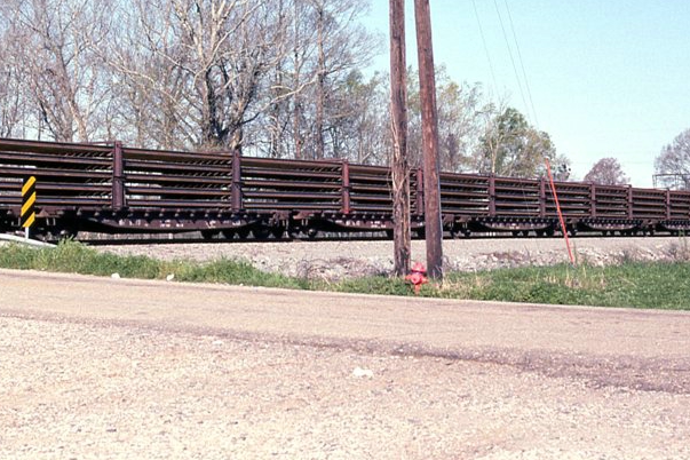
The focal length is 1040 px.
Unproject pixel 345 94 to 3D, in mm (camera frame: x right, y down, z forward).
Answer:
(2, -6632, 50944)

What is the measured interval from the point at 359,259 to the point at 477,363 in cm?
1317

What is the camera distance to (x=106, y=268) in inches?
588

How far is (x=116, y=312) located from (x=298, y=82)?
39.0 meters

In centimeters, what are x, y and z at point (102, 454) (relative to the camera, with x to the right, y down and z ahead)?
(-121, 112, 522)

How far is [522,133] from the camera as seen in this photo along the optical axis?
79076 mm

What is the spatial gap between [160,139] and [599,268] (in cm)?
2890

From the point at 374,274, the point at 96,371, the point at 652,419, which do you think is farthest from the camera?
the point at 374,274

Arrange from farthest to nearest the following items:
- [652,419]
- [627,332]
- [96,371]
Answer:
1. [627,332]
2. [96,371]
3. [652,419]

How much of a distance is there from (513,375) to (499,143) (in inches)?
2607

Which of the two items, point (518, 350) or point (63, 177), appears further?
point (63, 177)

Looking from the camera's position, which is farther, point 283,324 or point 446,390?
point 283,324

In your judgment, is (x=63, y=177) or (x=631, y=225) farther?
(x=631, y=225)

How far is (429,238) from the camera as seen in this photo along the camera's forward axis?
52.2ft

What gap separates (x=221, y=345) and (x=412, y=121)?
5837cm

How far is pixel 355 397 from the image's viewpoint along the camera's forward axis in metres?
6.24

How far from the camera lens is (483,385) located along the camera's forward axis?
21.4ft

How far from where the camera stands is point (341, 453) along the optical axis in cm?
509

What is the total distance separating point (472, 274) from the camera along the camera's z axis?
1681 cm

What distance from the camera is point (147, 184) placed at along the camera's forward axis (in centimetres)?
2144

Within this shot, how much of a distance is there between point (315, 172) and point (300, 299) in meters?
13.2

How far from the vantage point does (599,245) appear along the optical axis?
30306 millimetres

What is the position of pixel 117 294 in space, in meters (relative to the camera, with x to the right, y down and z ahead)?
(-2.48, 0.70, 11.40)
